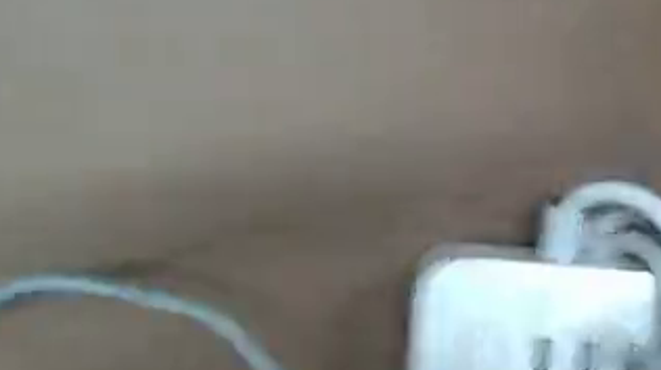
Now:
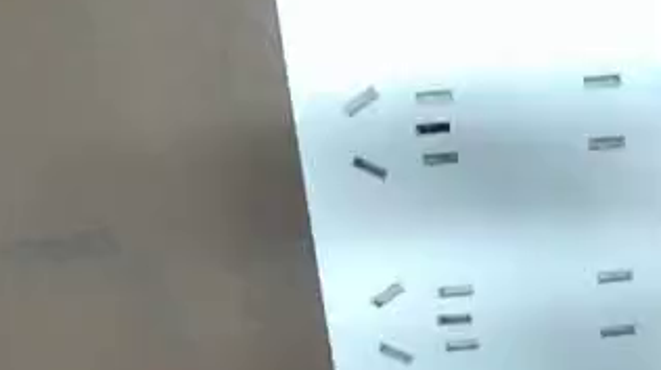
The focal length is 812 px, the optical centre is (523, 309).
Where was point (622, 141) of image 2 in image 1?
out of view
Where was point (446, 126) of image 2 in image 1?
out of view
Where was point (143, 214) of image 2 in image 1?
out of view
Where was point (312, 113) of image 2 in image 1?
out of view
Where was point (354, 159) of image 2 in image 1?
out of view
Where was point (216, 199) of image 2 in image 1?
out of view
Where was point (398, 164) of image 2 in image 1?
out of view
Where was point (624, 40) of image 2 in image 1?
out of view
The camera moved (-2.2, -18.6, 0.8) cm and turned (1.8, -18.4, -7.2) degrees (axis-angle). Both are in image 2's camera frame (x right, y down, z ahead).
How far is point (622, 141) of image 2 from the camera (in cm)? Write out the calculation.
In image 1: out of view, so can't triangulate
Estimated depth ~ 17.2 cm
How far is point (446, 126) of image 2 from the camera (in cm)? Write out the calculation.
In image 1: out of view, so can't triangulate
Estimated depth ~ 17.0 cm
